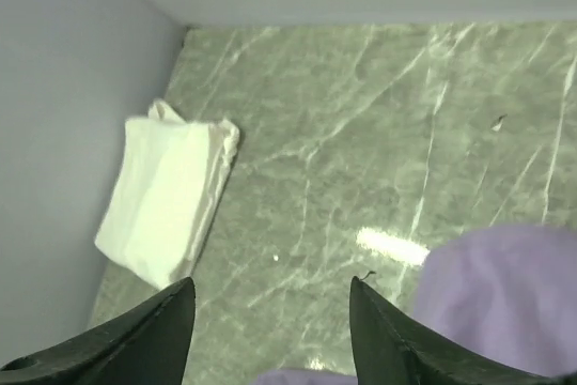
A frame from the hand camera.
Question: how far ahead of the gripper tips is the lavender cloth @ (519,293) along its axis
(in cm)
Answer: In the gripper's forward direction, the gap from the tips to the lavender cloth @ (519,293) measures 8.3 centimeters.

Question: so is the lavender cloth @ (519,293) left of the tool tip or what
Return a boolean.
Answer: false

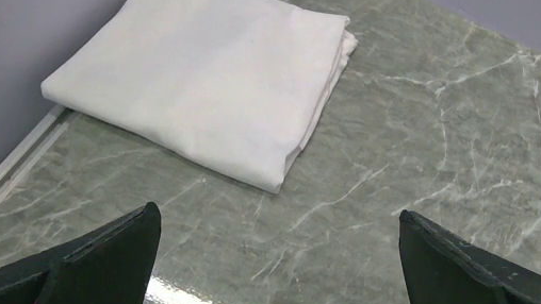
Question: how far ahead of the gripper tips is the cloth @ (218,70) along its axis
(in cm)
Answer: In the gripper's forward direction, the gap from the tips to the cloth @ (218,70) measures 25.2 centimeters.

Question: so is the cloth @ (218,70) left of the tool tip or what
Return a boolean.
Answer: true

